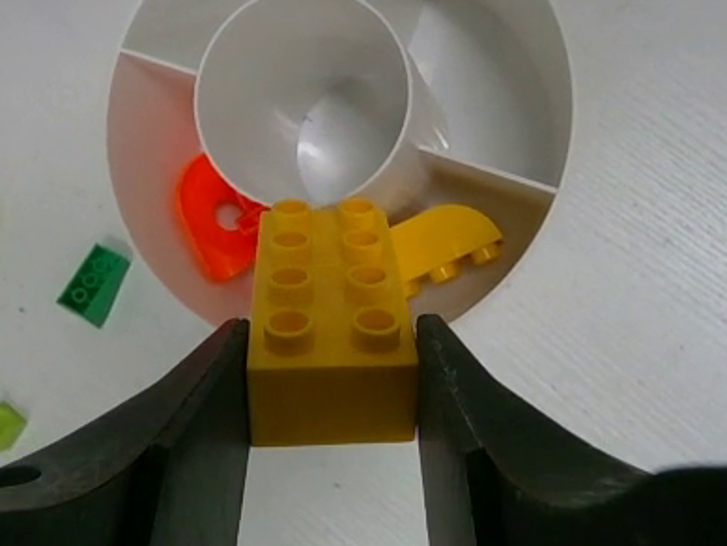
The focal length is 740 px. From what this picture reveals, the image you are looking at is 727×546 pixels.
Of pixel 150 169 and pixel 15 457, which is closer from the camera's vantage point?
pixel 150 169

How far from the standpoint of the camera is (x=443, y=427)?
9.7cm

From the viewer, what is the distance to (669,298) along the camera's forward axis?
0.29 m

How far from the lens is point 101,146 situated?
340 mm

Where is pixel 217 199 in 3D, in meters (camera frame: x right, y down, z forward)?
(-0.055, -0.028, 0.280)

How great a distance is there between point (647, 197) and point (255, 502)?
0.682ft

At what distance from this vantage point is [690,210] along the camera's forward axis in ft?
0.94

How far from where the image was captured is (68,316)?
0.34 m

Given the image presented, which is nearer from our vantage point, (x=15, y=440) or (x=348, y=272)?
(x=348, y=272)

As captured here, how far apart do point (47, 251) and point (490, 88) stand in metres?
0.22

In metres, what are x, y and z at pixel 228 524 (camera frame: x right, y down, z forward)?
(-0.021, 0.039, 0.116)

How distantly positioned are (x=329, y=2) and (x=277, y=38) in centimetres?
2.6

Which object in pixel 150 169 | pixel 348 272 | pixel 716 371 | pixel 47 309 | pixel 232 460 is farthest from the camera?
pixel 47 309

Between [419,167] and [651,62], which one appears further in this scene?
[651,62]

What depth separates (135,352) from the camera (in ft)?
1.10

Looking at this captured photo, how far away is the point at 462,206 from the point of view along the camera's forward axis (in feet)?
0.85

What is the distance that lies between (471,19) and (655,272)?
127mm

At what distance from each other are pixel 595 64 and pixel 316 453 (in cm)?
19.9

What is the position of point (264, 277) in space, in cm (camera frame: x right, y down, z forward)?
(-2.1, 0.1, 15.5)

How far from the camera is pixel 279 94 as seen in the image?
25.6cm

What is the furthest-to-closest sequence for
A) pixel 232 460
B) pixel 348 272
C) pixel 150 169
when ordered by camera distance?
pixel 150 169
pixel 348 272
pixel 232 460

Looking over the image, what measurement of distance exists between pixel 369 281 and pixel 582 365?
0.17m

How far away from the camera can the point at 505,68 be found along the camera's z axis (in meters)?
0.30
